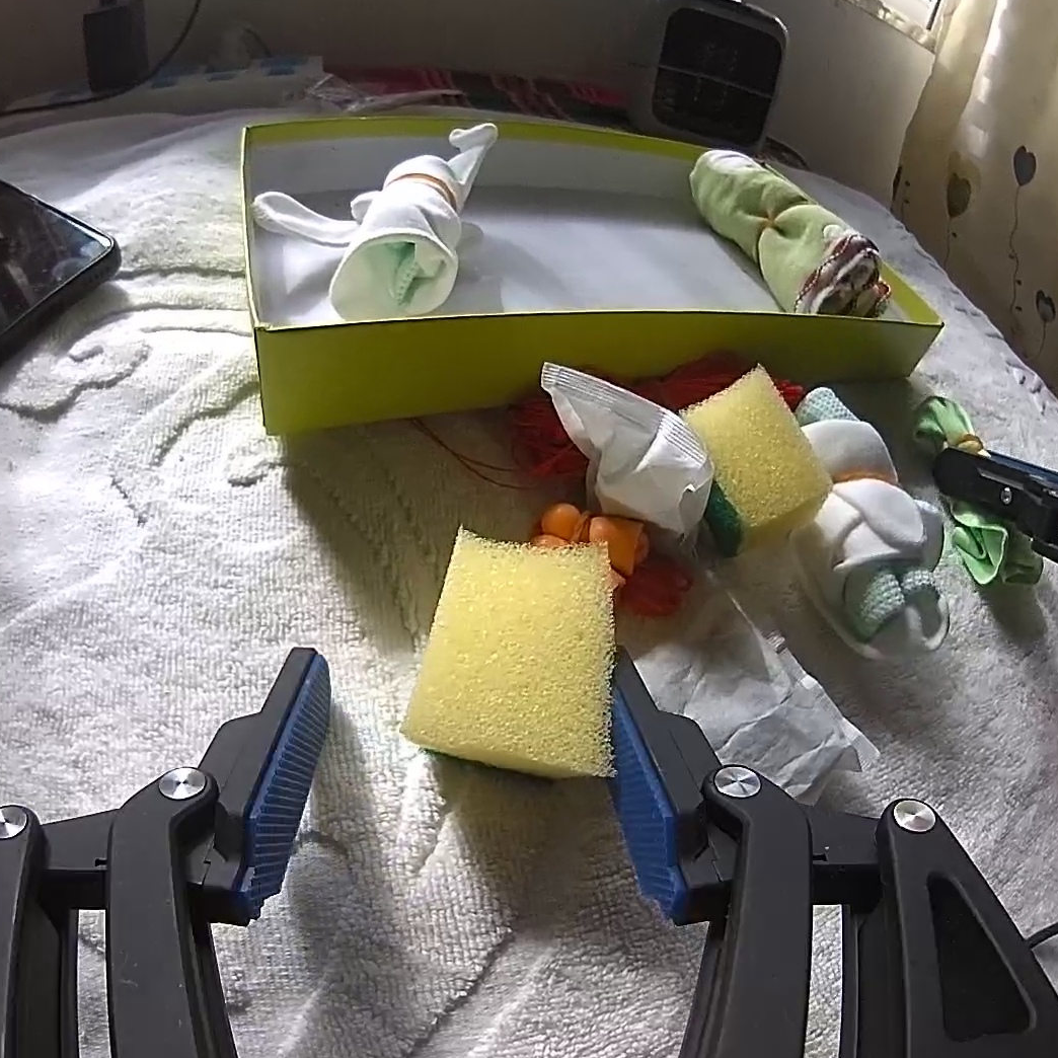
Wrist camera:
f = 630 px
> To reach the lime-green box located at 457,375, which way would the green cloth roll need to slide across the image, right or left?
Left
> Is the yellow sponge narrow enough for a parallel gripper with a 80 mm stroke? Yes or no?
Yes
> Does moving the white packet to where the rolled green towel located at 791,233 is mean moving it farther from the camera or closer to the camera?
Farther
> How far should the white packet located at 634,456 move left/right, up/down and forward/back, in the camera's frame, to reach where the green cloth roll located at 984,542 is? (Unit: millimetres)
Right: 152 mm, down: 24 mm, forward: 38 mm
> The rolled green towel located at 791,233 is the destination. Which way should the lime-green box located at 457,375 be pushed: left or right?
Right
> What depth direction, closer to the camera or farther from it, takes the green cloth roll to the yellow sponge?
Closer
